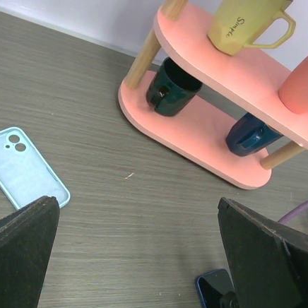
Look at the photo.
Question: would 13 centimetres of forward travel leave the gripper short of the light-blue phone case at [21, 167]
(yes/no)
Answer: yes

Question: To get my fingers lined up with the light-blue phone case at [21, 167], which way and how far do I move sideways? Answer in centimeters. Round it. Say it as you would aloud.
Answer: eighteen centimetres left

